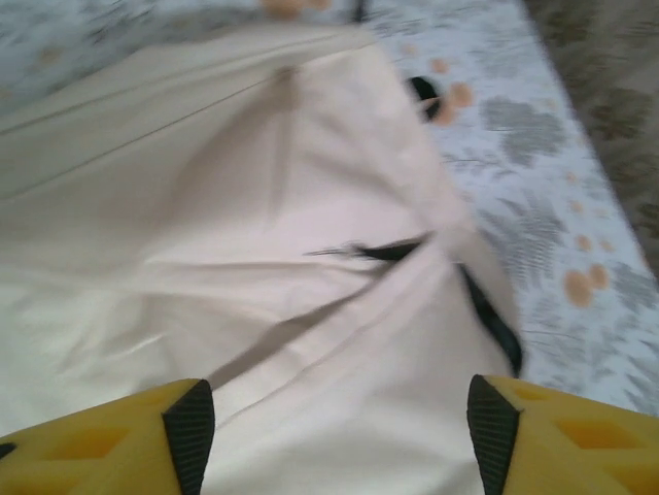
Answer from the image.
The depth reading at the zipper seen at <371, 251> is 0.269 m.
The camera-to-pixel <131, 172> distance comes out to 0.221 m.
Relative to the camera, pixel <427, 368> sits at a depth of 0.285 m.
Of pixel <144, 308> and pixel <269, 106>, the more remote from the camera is pixel <269, 106>.
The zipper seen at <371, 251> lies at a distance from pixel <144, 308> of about 0.141 m.
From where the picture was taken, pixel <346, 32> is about 0.285 m away.
